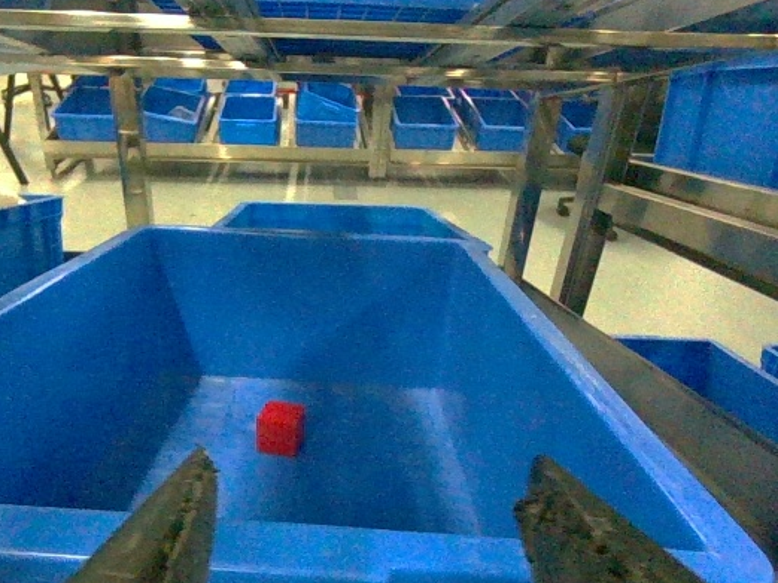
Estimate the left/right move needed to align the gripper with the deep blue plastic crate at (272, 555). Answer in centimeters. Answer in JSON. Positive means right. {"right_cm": -2.2}
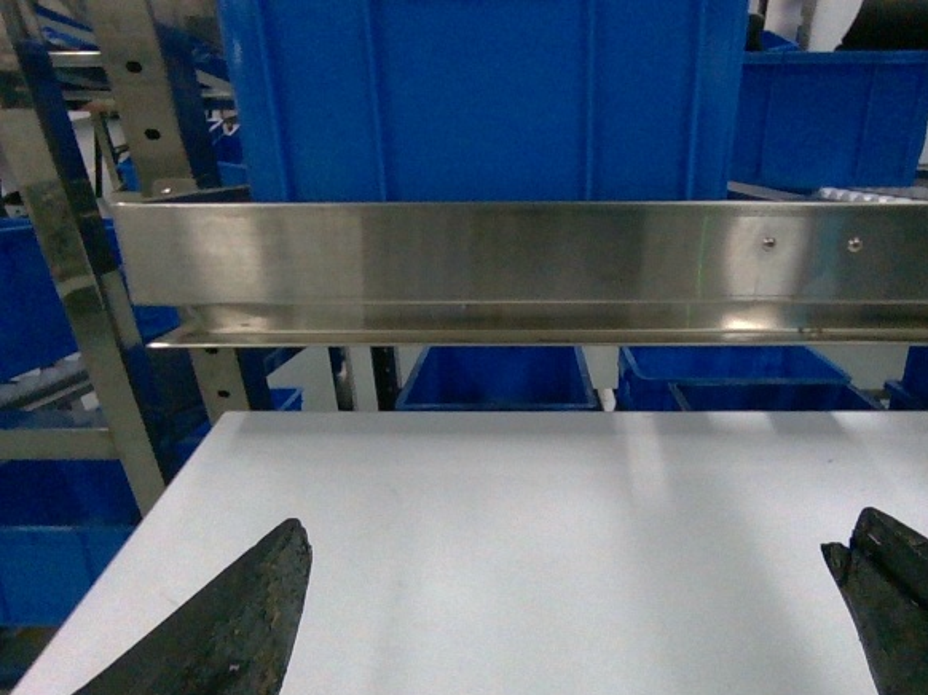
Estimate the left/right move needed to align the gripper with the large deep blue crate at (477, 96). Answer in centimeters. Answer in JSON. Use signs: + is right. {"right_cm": -3.7}
